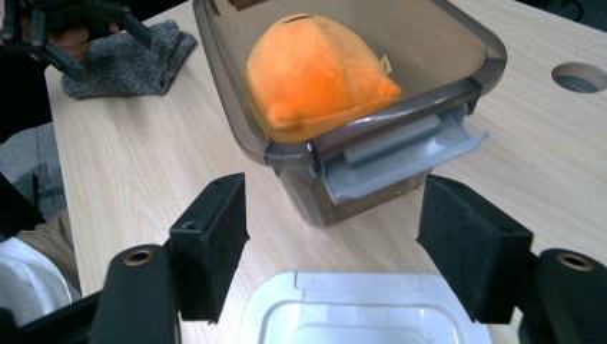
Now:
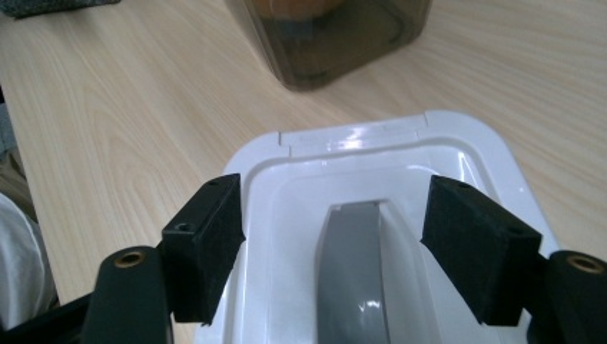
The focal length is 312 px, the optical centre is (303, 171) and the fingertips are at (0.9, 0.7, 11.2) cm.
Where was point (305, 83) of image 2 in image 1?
[321, 217]
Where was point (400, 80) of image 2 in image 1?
[403, 227]
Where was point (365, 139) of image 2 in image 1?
[368, 292]
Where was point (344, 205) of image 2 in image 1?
out of view
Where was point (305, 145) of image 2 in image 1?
[317, 289]
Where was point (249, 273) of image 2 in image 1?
out of view
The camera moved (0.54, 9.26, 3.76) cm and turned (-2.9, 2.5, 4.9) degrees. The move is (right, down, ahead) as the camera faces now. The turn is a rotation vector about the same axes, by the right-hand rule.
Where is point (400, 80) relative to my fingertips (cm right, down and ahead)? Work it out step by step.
Same point in image 1: (403, 227)
Lens distortion: small
Without the rotation = (403, 227) rotated by (2.9, -2.5, -4.9) degrees = (391, 202)
Parallax in y = 202 - 80 = 122 px
Pixels from centre = 202 - 171 = 31 px
Depth = (focal length · move down - pixels from centre · move ahead) / parallax = (312 · 9.26 - 31 · 3.76) / 122 = (2889.12 - 116.56) / 122 = 2772.56 / 122 = 22.7 cm
Right of the camera = (x - centre x) · depth / focal length = (400 - 303) · 22.7 / 312 = 7.1 cm
Down from the camera = (y - centre y) · depth / focal length = (80 - 171) · 22.7 / 312 = -6.6 cm
Offset = (right, down, depth) - fingertips = (7.1, -6.6, 22.7) - (0.9, 0.7, 11.2) = (6.2, -7.3, 11.5) cm
Between the fingers? no
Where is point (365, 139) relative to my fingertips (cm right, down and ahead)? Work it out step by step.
Same point in image 1: (368, 292)
Lens distortion: small
Without the rotation = (368, 292) rotated by (2.9, -2.5, -4.9) degrees = (362, 268)
Parallax in y = 268 - 139 = 129 px
Pixels from centre = 268 - 171 = 97 px
Depth = (focal length · move down - pixels from centre · move ahead) / parallax = (312 · 9.26 - 97 · 3.76) / 129 = (2889.12 - 364.72) / 129 = 2524.4 / 129 = 19.6 cm
Right of the camera = (x - centre x) · depth / focal length = (365 - 303) · 19.6 / 312 = 3.9 cm
Down from the camera = (y - centre y) · depth / focal length = (139 - 171) · 19.6 / 312 = -2.0 cm
Offset = (right, down, depth) - fingertips = (3.9, -2.0, 19.6) - (0.9, 0.7, 11.2) = (3.0, -2.7, 8.4) cm
Between the fingers? no
